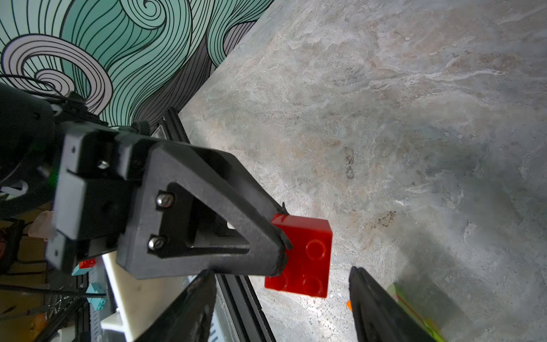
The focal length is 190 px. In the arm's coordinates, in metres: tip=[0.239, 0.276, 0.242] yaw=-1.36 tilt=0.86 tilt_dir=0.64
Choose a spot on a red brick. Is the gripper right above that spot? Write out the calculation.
Red brick: pixel (308, 257)
Where the gripper would land: (279, 278)
Gap right in the picture ≈ 0.013 m
Gap up in the picture ≈ 0.009 m
Picture right, in the arm's axes = (cos(yaw), sin(yaw)) = (cos(-1.36), sin(-1.36)) = (0.209, -0.978)
Picture up, in the arm's axes = (-sin(yaw), cos(yaw)) = (0.978, 0.209)
Move = gap right × picture right + gap up × picture up = 0.013 × (0.209, -0.978) + 0.009 × (0.978, 0.209) = (0.012, -0.011) m
Target = tip + move = (0.239, 0.276) + (0.012, -0.011) = (0.251, 0.265) m
Length of the move = √(0.012² + (-0.011)²) = 0.016 m
Lined up (within 0.02 m)? 0.016 < 0.02, so yes
